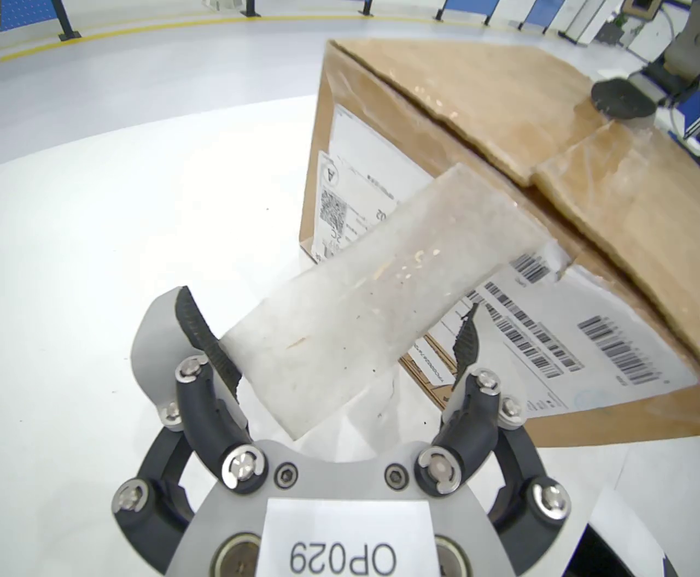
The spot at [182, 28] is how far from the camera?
About 1.794 m.
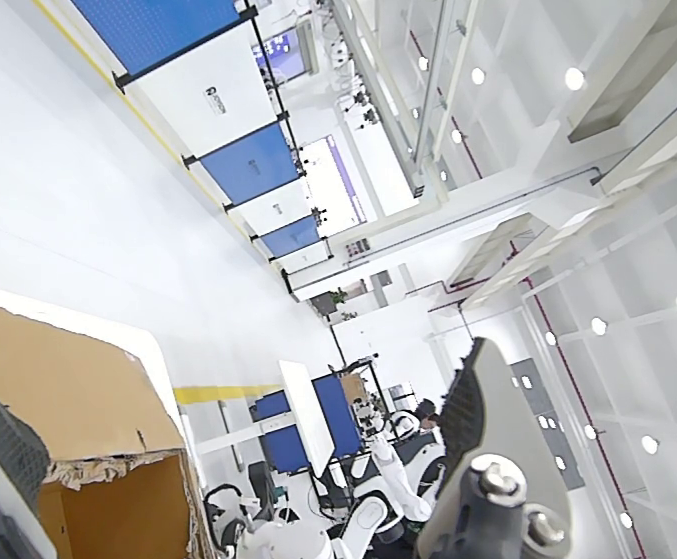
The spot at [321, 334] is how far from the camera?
About 7.983 m.
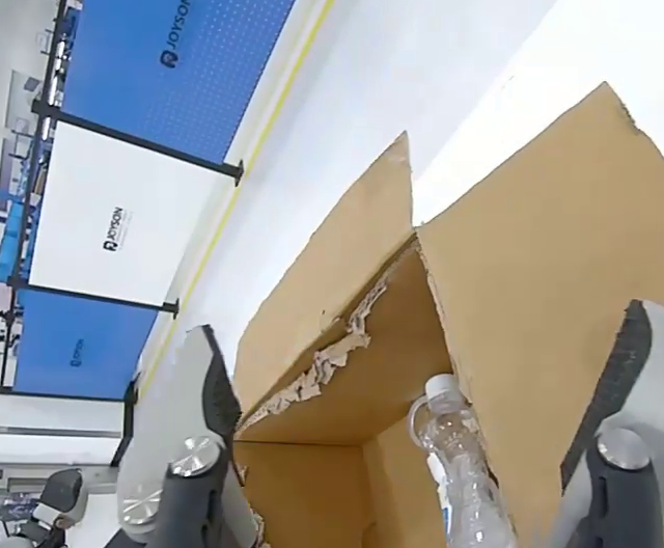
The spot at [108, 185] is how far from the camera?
About 3.274 m.
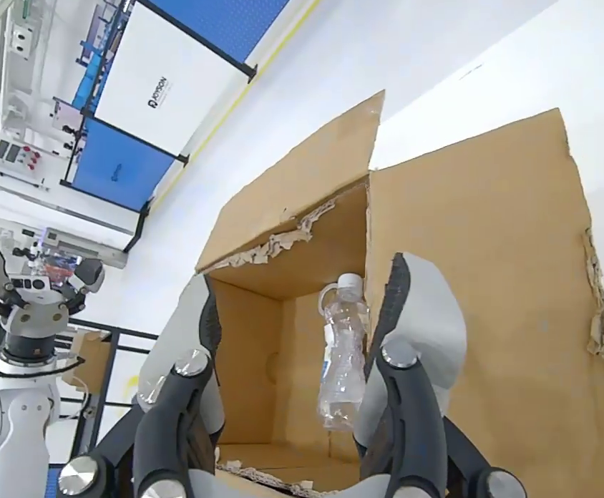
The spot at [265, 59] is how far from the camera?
About 3.034 m.
